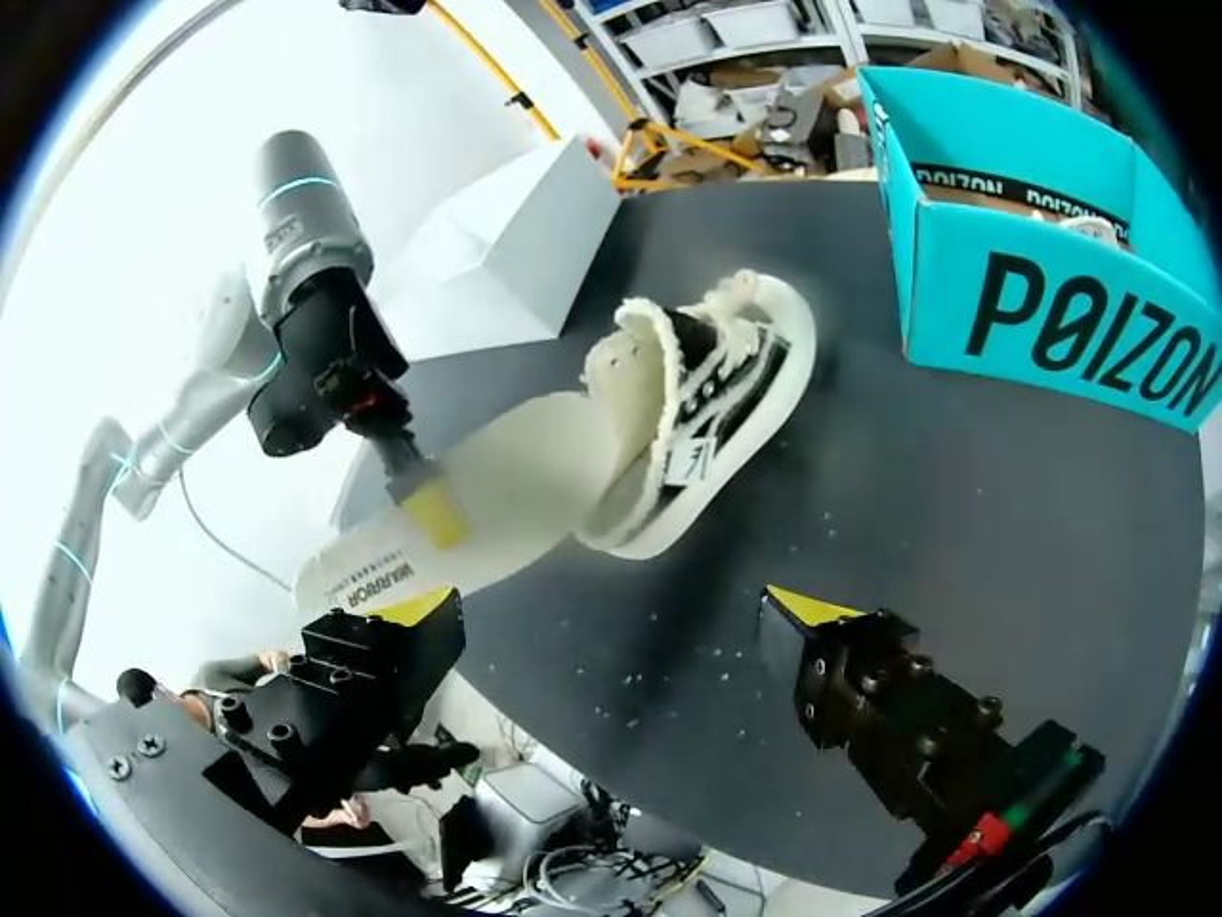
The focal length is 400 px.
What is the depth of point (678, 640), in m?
0.27
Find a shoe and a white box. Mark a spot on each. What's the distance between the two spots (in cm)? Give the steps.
Shoe: pixel (694, 383), depth: about 23.4 cm
White box: pixel (489, 272), depth: about 37.9 cm
Gap across the image: about 23.1 cm
Depth gap = 37.9 - 23.4 = 14.5 cm
Total distance = sqrt(gap across the image^2 + depth gap^2) = sqrt(23.1^2 + 14.5^2) = 27.3 cm
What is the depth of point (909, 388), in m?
0.25
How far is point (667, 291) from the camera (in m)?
0.42
